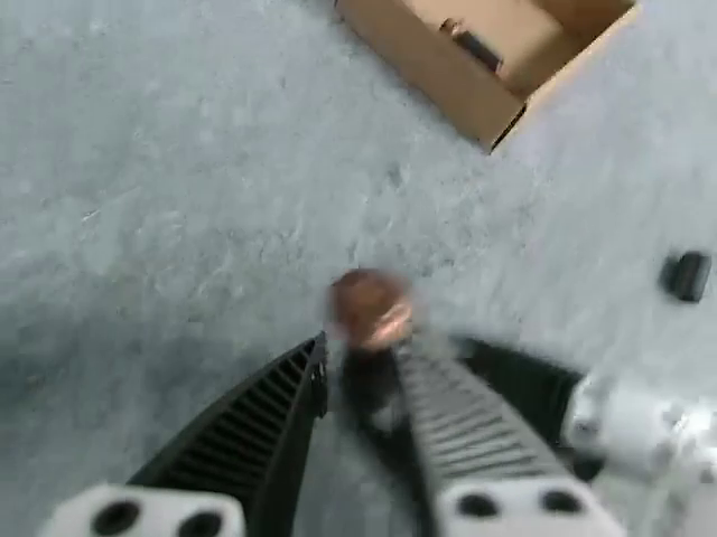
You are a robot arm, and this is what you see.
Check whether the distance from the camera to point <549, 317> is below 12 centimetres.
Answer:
no
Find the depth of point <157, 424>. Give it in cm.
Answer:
24.1
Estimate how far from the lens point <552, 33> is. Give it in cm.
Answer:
37.8
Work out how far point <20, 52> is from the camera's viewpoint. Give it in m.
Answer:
0.284
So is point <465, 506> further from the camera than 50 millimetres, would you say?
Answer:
yes
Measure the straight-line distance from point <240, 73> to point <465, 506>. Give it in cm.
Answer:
29.6
